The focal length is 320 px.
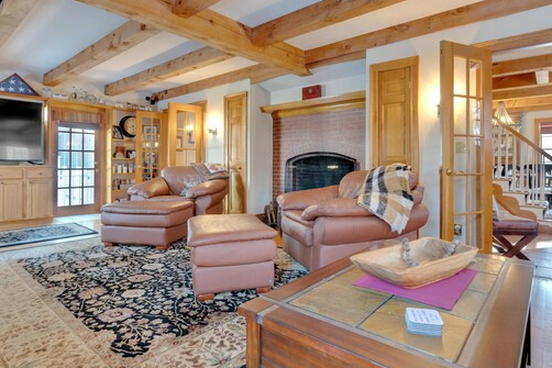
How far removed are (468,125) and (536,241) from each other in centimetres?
217

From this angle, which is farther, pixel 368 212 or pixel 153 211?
pixel 153 211

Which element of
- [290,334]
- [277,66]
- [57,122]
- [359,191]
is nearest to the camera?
[290,334]

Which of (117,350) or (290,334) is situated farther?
(117,350)

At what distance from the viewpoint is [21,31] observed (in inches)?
143

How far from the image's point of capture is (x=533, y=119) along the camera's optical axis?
7.86 m

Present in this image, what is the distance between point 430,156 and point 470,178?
45 cm

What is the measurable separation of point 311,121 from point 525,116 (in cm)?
649

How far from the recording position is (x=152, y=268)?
2892mm

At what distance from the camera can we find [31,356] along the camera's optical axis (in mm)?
1607

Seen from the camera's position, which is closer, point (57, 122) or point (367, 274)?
point (367, 274)

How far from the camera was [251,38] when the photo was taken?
3513 millimetres

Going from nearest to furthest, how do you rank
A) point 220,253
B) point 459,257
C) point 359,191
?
point 459,257
point 220,253
point 359,191

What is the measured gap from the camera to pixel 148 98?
272 inches

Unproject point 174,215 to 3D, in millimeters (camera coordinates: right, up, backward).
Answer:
(-1103, -339, -3570)

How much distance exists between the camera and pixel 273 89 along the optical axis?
536 cm

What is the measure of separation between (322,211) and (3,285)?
8.06 feet

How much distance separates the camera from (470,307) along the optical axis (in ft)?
3.45

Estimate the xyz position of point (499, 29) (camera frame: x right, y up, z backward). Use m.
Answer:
(2.07, 1.44, -2.88)

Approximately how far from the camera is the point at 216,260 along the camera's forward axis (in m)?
2.23

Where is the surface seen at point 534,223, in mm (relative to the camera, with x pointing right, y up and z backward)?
(2380, -359, -2950)

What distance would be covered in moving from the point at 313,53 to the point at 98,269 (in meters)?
3.41

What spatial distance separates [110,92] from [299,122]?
3.69 metres
